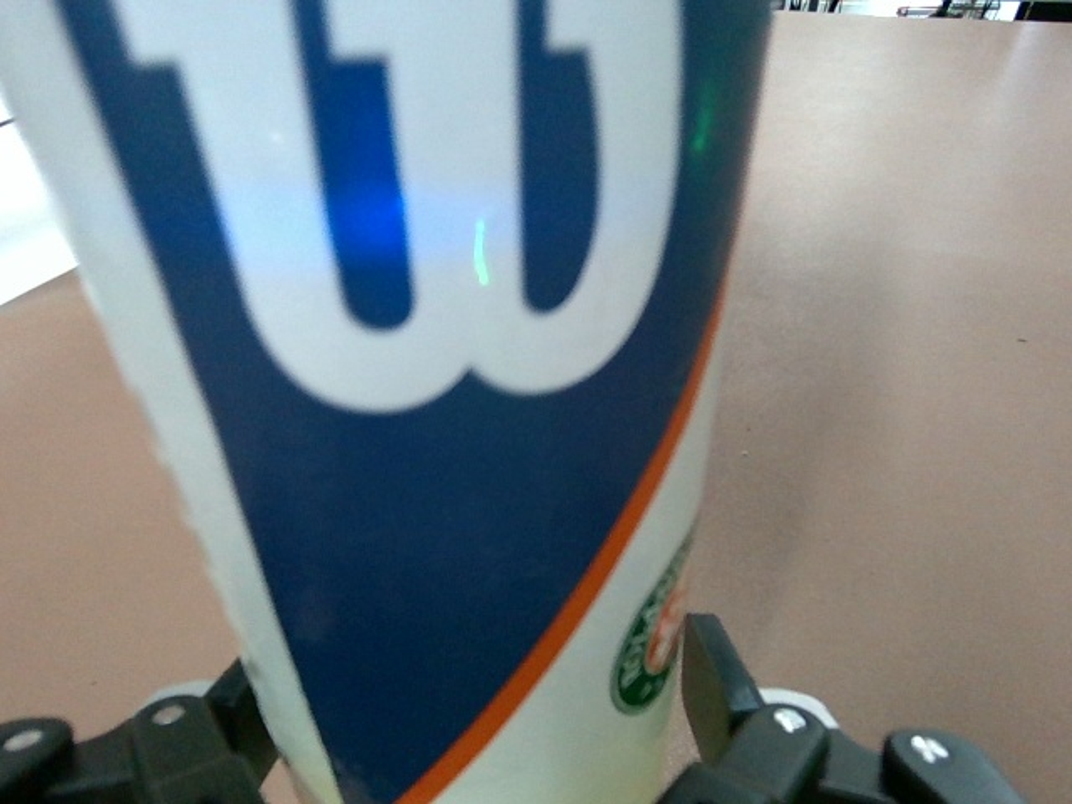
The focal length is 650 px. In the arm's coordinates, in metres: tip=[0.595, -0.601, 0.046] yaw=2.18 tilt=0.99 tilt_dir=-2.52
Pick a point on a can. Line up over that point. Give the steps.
Can: pixel (404, 243)
Spot straight below the gripper: (513, 739)
Gap right in the image ≈ 0.002 m
Gap up in the image ≈ -0.031 m, ignoring height (the point only appears above the landing spot because of the viewpoint)
Image right, in the arm's axes = (cos(yaw), sin(yaw)) = (cos(2.18), sin(2.18)) = (-0.572, 0.820)
Image up, in the arm's axes = (-sin(yaw), cos(yaw)) = (-0.820, -0.572)
Move = gap right × image right + gap up × image up = 0.002 × (-0.572, 0.820) + (-0.031) × (-0.820, -0.572) = (0.024, 0.019) m
New position = tip + move = (0.595, -0.601) + (0.024, 0.019) = (0.619, -0.582) m
Distance to move = √(0.024² + 0.019²) = 0.031 m
Lined up to begin with (within 0.02 m)? 0.031 ≥ 0.02, so no
